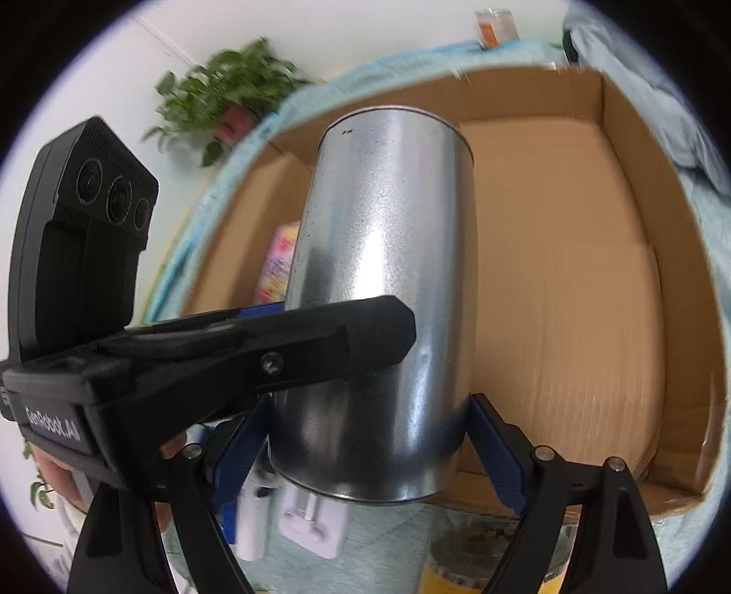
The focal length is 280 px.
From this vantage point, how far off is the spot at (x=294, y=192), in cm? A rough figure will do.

31

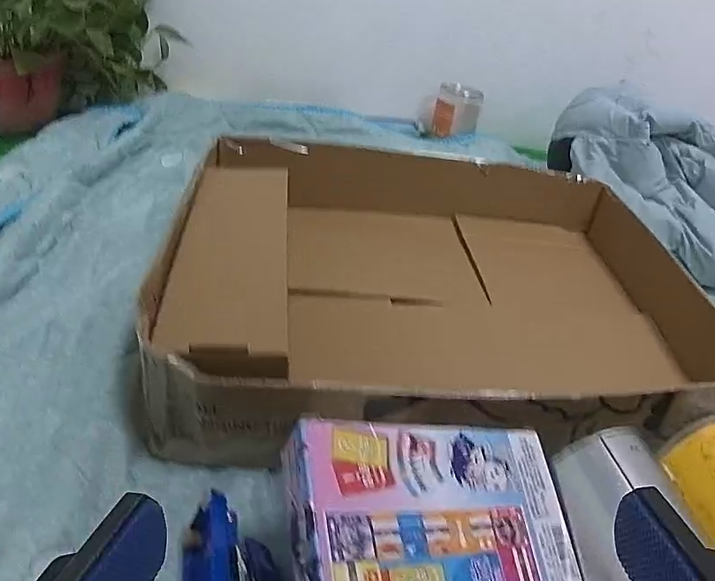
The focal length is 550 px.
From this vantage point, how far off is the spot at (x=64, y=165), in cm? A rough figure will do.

60

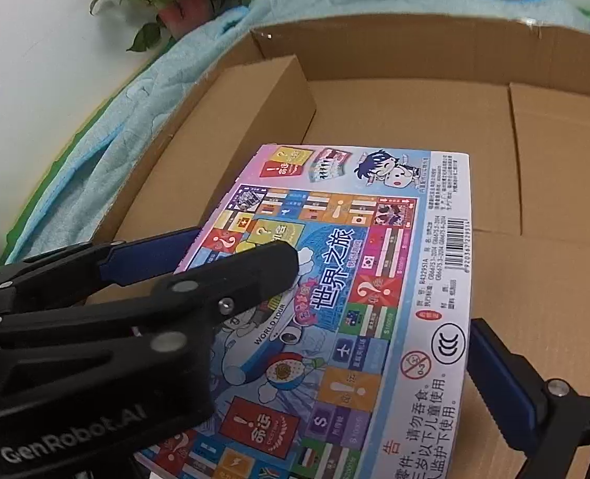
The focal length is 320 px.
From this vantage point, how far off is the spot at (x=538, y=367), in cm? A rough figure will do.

13

